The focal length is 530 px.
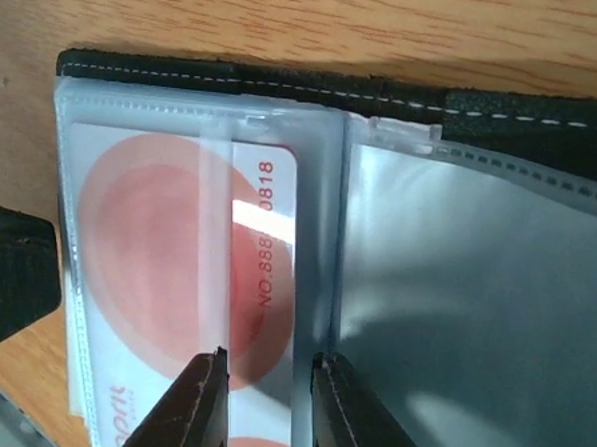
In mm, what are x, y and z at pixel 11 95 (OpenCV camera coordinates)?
(-83, -37, 145)

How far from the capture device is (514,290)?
0.240 ft

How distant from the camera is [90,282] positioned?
0.12 meters

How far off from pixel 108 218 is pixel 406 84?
0.06 metres

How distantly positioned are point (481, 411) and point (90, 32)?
113mm

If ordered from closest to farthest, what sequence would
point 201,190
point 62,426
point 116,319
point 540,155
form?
1. point 540,155
2. point 201,190
3. point 116,319
4. point 62,426

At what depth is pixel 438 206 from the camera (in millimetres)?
76

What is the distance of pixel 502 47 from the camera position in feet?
0.24

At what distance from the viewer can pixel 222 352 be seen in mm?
97

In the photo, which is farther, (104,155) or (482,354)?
(104,155)

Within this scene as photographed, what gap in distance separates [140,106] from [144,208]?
20 millimetres

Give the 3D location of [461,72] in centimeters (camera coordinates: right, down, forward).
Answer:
(2.4, -2.2, 7.8)

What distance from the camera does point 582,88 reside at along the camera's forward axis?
2.79 inches

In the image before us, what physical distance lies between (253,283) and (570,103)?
5.6 centimetres

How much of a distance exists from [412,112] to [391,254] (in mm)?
22

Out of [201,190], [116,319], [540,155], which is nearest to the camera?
[540,155]

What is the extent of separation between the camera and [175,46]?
0.11m

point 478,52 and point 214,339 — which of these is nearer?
point 478,52

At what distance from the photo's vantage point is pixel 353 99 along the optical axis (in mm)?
83

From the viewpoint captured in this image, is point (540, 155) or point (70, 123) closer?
point (540, 155)

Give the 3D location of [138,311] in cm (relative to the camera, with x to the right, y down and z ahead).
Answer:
(-3.4, 1.9, 11.0)

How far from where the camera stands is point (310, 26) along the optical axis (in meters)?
0.09
